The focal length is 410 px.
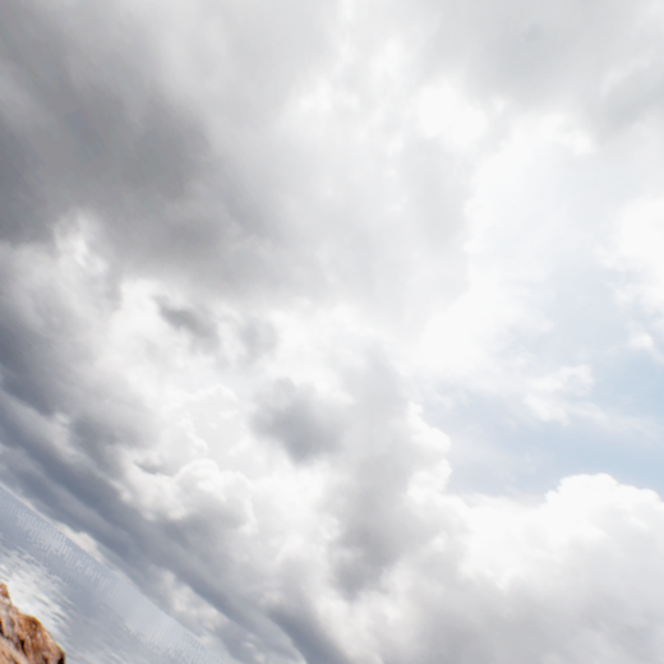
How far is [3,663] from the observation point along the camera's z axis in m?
27.9

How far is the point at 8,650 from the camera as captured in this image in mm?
29460

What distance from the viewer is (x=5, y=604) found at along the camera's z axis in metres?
31.6

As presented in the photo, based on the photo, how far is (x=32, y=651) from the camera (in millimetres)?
33517

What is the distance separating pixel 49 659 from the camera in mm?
34643
